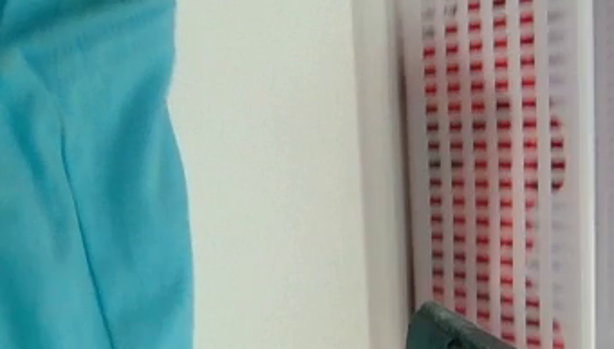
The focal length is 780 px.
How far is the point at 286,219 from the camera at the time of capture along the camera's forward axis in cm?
33.8

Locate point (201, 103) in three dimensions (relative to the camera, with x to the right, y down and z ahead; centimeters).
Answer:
(-3.8, -2.5, 27.9)

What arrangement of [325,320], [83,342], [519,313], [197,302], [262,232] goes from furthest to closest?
[519,313] > [325,320] > [262,232] > [197,302] > [83,342]

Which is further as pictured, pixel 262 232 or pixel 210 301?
pixel 262 232

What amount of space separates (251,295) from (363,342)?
0.12 metres

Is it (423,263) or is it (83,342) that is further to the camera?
(423,263)

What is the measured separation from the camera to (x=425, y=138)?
18.10 inches

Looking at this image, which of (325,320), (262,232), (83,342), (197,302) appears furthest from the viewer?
(325,320)

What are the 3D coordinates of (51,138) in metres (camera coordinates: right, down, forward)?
(-0.069, -0.010, 0.202)

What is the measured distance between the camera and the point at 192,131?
27.4cm

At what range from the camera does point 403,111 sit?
1.568 feet

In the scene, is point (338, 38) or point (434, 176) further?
point (434, 176)

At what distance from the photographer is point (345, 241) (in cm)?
39.6

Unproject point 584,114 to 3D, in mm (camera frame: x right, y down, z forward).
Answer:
(129, -27, 399)

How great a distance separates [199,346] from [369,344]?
168mm

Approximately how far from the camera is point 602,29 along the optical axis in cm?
62.2

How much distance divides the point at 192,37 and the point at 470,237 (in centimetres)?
23.5

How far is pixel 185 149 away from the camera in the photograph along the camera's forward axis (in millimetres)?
269

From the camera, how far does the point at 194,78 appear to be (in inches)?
10.79

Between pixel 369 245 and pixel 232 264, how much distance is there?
142 mm

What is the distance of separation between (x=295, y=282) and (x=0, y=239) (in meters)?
0.18

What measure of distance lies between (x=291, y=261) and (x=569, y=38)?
0.17 meters

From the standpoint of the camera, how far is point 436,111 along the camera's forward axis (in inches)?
17.91
